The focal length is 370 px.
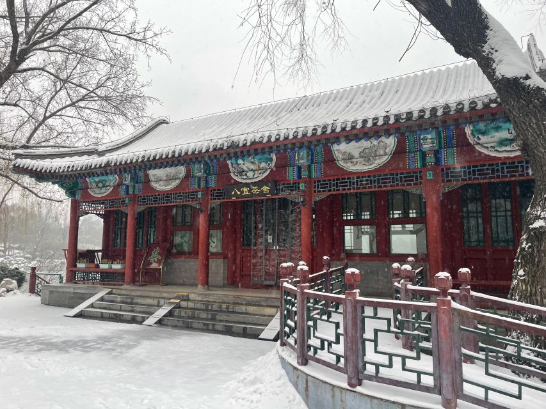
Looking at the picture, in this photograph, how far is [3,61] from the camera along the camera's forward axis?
38.7 feet

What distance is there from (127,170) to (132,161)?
2.02ft

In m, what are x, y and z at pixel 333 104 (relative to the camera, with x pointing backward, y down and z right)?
(-9.61, -2.57, 1.56)

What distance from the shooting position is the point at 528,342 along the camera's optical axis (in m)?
3.82

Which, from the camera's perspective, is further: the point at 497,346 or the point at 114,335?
the point at 114,335

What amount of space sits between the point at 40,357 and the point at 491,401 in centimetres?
575

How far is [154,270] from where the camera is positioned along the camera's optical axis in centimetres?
1084

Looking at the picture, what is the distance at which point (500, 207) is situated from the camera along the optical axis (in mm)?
7414

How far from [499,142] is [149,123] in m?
11.6

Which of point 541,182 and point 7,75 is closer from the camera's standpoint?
point 541,182

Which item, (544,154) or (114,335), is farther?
(114,335)

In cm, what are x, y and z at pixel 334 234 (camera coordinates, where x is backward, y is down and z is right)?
(-880, 71, 144)

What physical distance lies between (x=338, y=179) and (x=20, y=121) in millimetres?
15118

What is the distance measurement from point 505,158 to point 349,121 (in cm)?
263

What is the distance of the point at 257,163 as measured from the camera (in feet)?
28.3

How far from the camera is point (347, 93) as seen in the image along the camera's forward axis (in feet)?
34.0

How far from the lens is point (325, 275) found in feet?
20.8

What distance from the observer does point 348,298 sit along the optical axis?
135 inches

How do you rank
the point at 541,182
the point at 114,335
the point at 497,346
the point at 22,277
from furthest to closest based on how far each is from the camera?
the point at 22,277 → the point at 114,335 → the point at 497,346 → the point at 541,182

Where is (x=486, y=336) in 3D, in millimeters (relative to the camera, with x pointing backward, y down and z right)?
(-2996, 1058, 1706)

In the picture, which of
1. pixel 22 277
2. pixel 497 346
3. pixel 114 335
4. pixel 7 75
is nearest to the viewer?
pixel 497 346

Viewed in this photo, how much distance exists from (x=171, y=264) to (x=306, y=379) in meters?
7.80

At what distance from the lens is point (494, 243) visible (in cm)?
737
